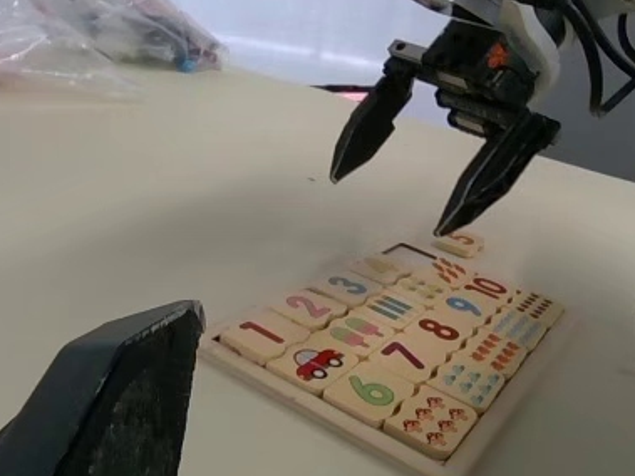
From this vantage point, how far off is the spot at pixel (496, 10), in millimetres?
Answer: 304 mm
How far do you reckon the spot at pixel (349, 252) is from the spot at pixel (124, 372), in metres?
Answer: 0.33 m
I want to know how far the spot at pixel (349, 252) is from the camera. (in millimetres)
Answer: 405 mm
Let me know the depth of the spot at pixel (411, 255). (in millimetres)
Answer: 422 mm
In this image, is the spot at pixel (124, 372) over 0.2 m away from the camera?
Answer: nope
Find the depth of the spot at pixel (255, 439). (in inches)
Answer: 9 in
